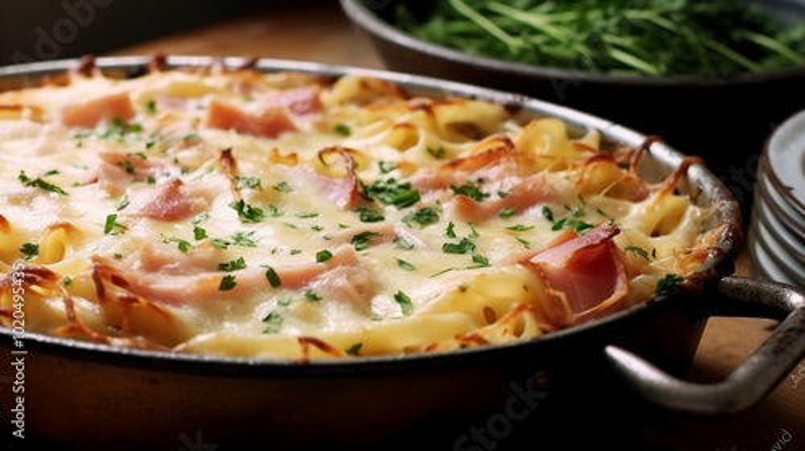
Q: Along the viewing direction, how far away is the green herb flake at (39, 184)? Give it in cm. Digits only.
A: 55.2
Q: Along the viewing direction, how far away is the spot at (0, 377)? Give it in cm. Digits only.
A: 45.4
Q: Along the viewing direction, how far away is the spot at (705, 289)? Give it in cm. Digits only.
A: 48.1
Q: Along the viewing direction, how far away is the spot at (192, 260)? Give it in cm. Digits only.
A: 50.7
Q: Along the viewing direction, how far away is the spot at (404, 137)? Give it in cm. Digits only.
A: 61.2
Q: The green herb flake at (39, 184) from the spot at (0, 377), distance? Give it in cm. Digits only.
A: 11.3
